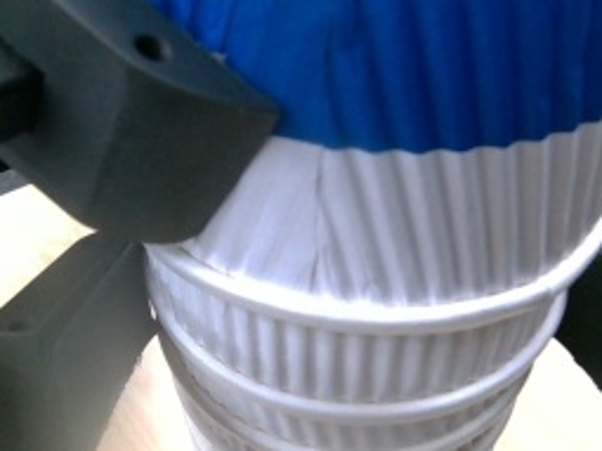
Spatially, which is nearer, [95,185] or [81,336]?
[95,185]

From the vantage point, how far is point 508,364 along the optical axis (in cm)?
6.5

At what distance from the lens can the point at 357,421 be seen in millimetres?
63

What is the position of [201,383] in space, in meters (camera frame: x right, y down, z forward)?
(-0.014, 0.022, 0.073)

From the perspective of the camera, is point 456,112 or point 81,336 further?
point 81,336

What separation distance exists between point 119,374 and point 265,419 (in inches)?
1.00

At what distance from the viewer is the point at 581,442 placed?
33.7 cm

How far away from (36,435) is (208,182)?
4.2 cm

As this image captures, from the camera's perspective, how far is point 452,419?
6.9cm

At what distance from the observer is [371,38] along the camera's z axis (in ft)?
0.12

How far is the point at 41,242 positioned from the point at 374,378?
484 millimetres

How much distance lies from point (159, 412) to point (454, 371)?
334 millimetres

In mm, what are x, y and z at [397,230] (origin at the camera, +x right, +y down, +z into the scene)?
(9, 0, 47)

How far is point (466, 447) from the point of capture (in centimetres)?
7.7

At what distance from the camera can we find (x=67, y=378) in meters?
0.07

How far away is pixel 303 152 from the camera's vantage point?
0.04 meters

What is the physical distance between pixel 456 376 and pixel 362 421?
1.3 centimetres

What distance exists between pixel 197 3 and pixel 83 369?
0.05 meters

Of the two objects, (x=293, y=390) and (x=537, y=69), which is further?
(x=293, y=390)

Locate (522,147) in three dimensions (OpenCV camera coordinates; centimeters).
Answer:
(1.9, -0.7, 4.4)

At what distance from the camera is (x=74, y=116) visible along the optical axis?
4.3 centimetres
